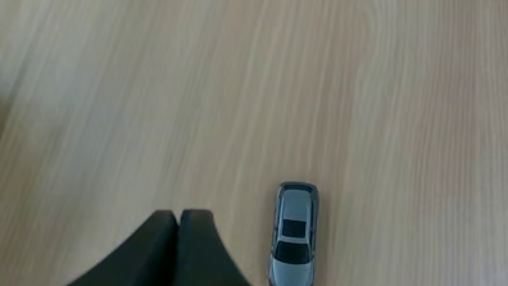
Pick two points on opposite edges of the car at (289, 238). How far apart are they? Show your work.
Physical span ≈ 2.5 cm
Opposite edges: (273, 237), (315, 240)
Span in pixels = √((315 − 273)² + (240 − 237)²) = 42 px
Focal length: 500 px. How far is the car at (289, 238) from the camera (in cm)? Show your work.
Distance from the camera = focal length × physical span ÷ span in pixels = 500 × 2.5 ÷ 42 = 29.8 cm
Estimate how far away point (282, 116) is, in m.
0.347
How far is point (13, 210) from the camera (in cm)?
32.7
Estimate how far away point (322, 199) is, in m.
0.322
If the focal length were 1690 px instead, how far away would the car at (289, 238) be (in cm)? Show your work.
Distance from the camera = focal length × physical span ÷ span in pixels = 1690 × 2.5 ÷ 42 = 100.6 cm
